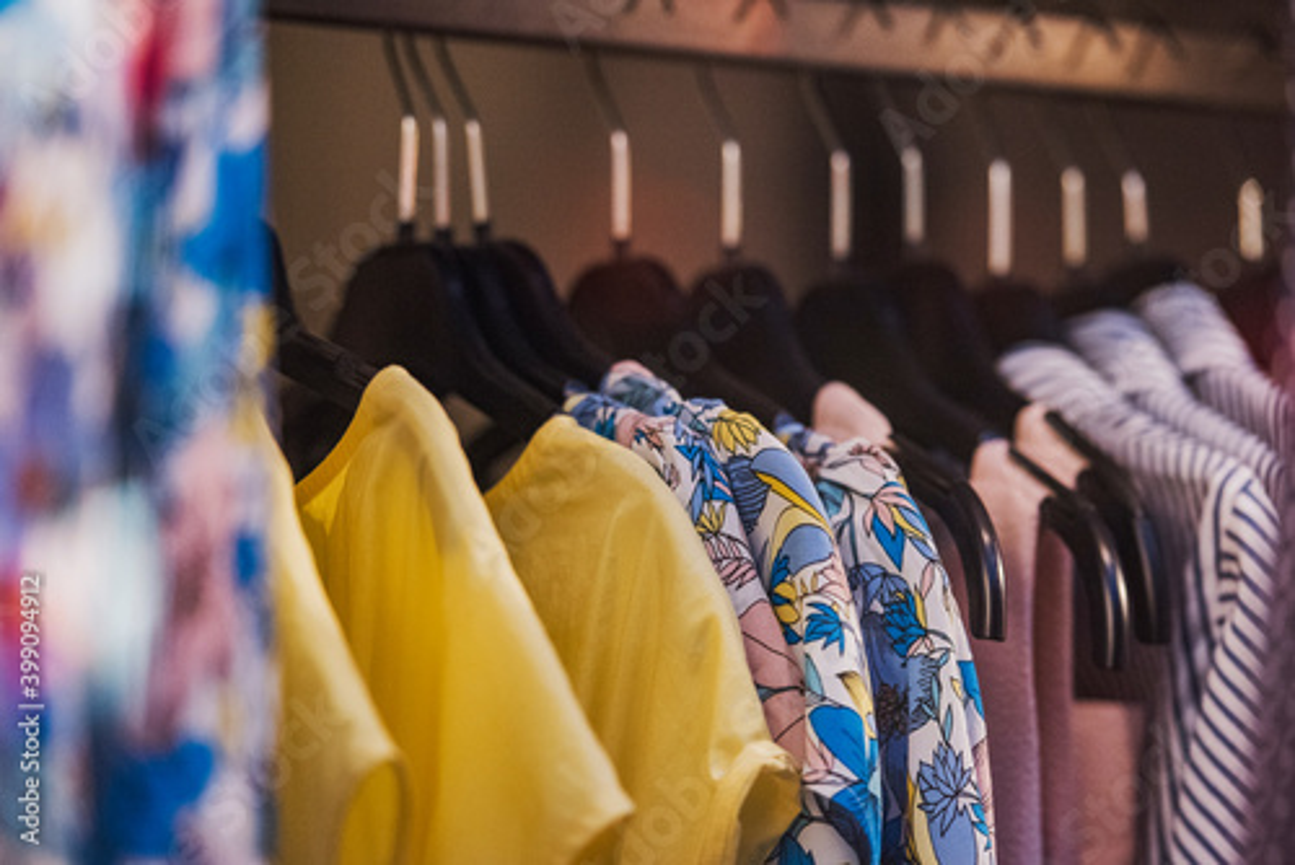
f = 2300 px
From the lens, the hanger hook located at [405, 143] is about 1030 mm away.
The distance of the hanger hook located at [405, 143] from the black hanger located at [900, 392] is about 248 mm.
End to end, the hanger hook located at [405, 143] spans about 94 mm.
